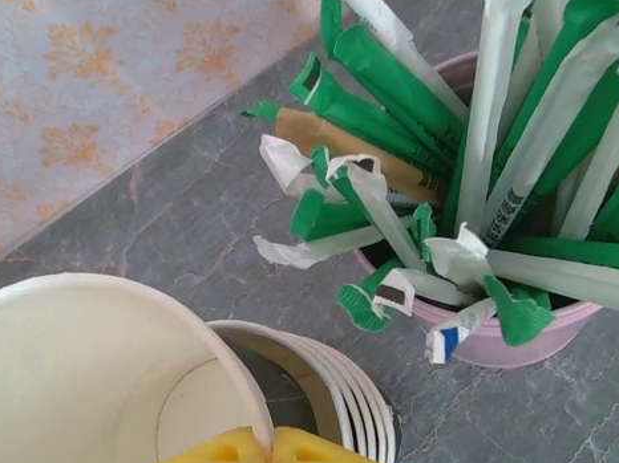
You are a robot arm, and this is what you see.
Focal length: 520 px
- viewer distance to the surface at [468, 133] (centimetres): 18
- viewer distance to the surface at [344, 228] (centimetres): 17
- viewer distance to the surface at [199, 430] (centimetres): 15
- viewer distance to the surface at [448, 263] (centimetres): 12
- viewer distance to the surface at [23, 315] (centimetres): 10
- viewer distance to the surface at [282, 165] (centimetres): 15
